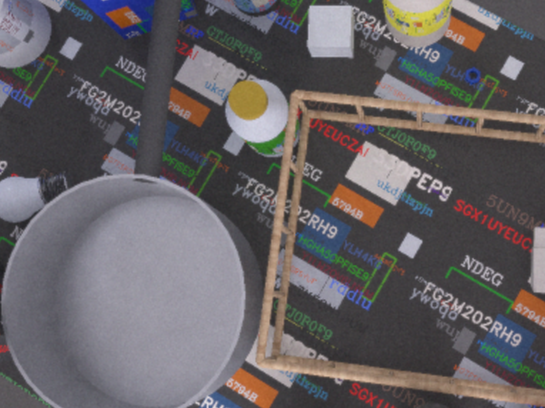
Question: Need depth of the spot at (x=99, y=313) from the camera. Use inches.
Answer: 38.1

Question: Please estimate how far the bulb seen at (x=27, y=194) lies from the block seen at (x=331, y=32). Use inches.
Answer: 12.2

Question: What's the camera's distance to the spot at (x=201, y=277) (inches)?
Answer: 37.7

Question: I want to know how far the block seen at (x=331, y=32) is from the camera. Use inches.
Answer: 36.6

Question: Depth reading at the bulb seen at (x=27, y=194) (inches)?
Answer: 37.7

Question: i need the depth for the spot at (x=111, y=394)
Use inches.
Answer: 37.8

